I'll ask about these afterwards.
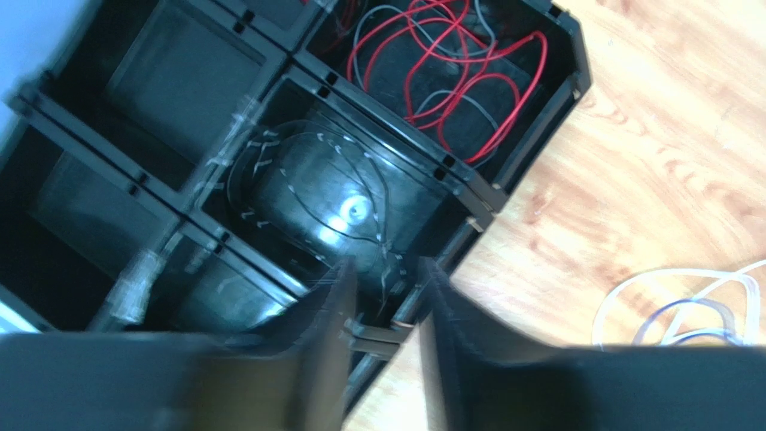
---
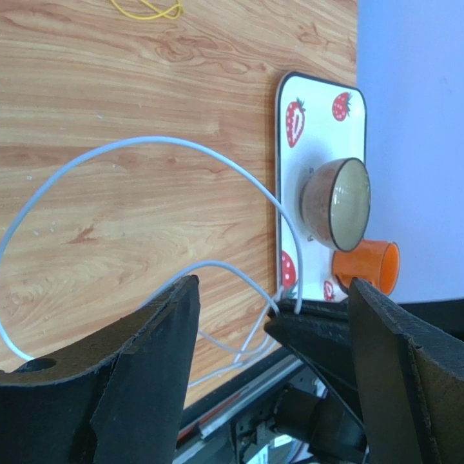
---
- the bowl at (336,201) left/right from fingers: right: 0.077 meters
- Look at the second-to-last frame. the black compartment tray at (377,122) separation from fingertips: 0.124 meters
